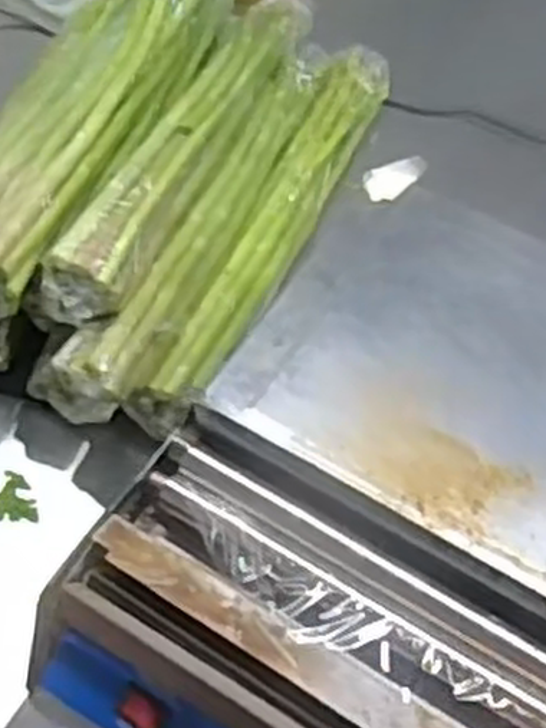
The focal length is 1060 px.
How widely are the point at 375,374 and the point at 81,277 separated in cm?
18.0

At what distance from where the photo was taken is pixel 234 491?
1.410ft

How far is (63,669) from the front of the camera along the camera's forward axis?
43.7 cm

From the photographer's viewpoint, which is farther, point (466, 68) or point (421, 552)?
point (466, 68)

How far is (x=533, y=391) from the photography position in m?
0.465

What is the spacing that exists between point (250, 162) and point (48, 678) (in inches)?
14.89

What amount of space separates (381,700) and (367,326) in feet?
0.549

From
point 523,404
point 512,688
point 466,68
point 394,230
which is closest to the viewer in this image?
point 512,688

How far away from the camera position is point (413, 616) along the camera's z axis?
1.332 feet

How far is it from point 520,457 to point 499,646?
0.084 m

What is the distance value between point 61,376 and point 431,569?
0.243 metres

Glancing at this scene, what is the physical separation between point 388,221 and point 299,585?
0.191 m

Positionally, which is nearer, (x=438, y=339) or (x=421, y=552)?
(x=421, y=552)

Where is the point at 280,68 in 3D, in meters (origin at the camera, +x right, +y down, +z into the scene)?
(0.005, -0.215, 0.770)

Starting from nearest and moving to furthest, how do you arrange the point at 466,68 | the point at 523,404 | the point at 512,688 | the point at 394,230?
the point at 512,688 → the point at 523,404 → the point at 394,230 → the point at 466,68

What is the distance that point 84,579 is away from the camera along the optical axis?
405 millimetres

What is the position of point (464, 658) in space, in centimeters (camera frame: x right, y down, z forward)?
(7.0, 10.8, 40.0)

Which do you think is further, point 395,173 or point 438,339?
point 395,173

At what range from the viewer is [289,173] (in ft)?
2.359

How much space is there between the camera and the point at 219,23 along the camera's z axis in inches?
31.03

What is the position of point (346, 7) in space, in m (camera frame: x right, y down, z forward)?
(0.067, -0.326, 0.971)

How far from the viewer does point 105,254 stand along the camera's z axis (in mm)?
568

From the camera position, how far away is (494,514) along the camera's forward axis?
434 mm
